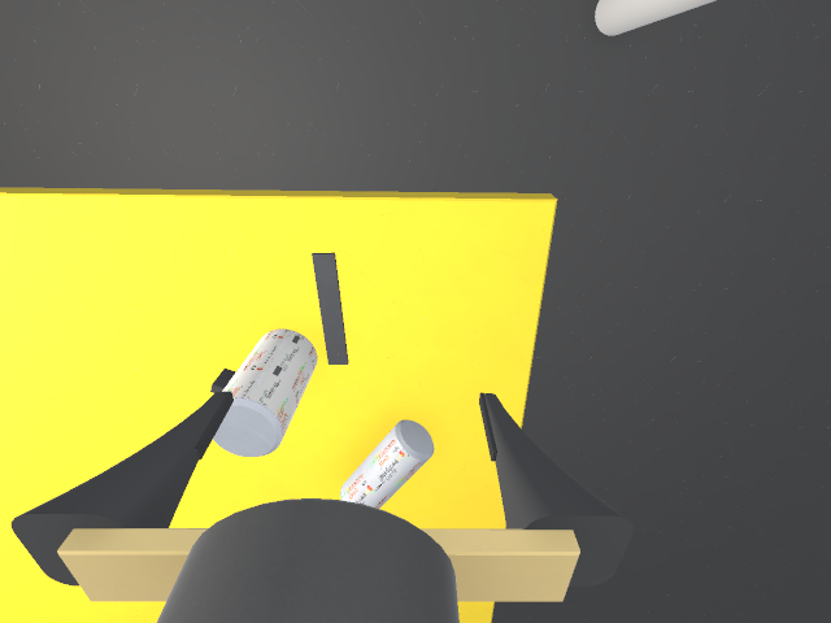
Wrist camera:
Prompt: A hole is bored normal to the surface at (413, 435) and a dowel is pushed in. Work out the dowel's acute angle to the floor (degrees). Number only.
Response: 0

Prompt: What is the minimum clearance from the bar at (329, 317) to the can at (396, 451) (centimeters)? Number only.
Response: 8.9

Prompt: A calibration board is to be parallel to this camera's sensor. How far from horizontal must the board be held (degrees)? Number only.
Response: 27

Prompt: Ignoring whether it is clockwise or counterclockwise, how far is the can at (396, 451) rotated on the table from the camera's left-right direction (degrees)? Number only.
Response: 56

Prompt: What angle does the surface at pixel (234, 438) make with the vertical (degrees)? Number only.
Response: 90

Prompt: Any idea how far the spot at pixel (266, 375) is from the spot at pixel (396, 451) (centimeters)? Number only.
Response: 16.9

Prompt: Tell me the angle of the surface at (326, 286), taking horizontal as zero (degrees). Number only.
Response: 0

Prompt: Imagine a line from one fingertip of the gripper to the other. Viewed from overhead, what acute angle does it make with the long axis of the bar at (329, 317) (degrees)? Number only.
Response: 87

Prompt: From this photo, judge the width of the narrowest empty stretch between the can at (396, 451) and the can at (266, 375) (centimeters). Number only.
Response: 11.0

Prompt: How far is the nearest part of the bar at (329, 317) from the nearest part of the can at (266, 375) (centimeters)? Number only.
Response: 1.1

